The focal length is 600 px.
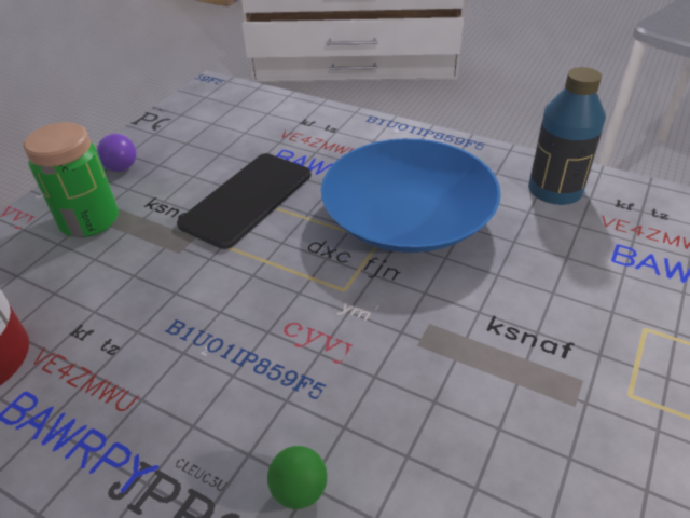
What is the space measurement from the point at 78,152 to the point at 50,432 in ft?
0.828

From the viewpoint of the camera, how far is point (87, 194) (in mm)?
582

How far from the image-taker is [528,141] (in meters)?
1.847

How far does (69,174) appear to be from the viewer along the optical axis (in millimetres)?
560

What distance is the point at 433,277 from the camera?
55.8cm

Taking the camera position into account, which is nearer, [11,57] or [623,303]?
[623,303]

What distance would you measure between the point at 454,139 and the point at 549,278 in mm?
243

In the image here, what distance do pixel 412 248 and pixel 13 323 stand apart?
1.109ft

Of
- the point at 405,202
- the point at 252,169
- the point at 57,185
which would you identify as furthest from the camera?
the point at 252,169

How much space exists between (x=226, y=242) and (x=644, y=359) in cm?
38.4

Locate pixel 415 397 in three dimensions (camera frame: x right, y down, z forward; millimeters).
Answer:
(54, 107, 465)

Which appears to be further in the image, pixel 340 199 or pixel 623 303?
pixel 340 199

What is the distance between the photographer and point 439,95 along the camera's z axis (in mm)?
2072

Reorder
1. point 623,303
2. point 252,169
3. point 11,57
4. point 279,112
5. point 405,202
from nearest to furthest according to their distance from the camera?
point 623,303
point 405,202
point 252,169
point 279,112
point 11,57

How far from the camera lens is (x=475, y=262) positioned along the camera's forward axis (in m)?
0.570

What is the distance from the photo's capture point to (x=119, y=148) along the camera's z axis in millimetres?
671

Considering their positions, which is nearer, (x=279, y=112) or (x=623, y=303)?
(x=623, y=303)

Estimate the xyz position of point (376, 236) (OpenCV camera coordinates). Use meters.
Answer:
(0.031, -0.022, 0.595)

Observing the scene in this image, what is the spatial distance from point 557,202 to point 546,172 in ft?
0.122

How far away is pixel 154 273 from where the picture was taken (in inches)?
22.61

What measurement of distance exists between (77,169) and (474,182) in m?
0.388

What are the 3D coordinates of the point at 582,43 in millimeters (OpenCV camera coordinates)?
(916, -829, 2325)

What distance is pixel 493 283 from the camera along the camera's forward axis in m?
0.550
